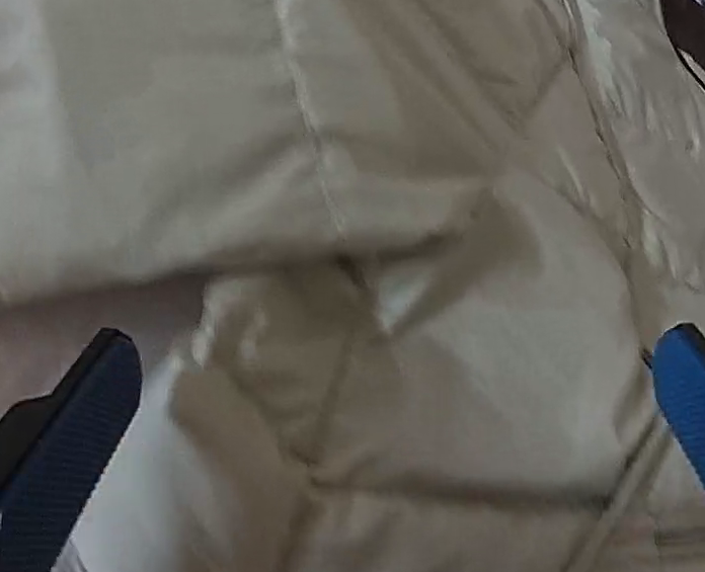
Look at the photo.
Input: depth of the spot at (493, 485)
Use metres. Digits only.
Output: 0.150
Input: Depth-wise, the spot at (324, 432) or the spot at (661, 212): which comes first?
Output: spot at (324, 432)
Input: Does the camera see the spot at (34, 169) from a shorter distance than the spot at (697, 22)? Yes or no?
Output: Yes.
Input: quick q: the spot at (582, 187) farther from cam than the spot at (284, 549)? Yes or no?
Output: Yes.
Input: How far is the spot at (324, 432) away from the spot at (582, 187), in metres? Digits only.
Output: 0.135
